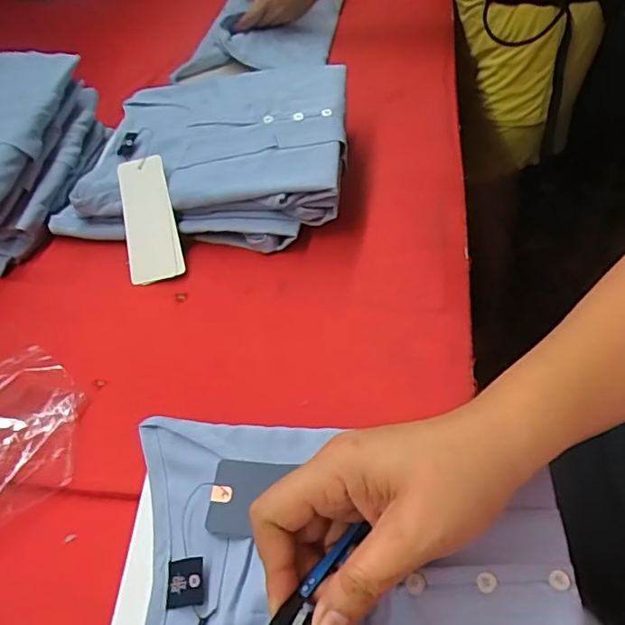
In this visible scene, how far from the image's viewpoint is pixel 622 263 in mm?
354

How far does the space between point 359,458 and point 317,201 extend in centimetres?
30.5

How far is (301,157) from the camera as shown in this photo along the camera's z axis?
0.534 m

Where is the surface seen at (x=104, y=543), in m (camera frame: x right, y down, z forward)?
(-0.137, 0.151, 0.370)

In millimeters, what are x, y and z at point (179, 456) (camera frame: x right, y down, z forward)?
(-87, 94, 367)

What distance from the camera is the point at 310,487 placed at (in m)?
0.269

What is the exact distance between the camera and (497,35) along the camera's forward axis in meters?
0.966

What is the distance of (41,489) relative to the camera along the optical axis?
0.386 metres

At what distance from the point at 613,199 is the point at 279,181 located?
1.513 meters

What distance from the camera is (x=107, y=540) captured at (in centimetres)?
37.1

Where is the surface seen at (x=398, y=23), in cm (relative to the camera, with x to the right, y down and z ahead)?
(14.1, -47.3, 92.2)

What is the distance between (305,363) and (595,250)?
1641 millimetres

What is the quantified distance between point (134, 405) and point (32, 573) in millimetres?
133

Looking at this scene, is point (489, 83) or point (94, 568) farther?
point (489, 83)

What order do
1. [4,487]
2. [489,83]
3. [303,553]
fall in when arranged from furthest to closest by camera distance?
1. [489,83]
2. [4,487]
3. [303,553]

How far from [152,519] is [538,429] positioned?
235 mm

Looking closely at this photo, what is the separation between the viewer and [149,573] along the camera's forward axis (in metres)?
0.335

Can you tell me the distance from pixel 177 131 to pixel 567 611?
1.720 feet

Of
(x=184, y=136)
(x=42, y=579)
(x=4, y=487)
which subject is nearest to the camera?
(x=42, y=579)

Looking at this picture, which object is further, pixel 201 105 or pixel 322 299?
pixel 201 105

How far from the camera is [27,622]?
1.099 feet

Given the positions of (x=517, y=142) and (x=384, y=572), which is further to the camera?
(x=517, y=142)

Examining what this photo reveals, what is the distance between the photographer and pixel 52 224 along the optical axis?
1.834 feet
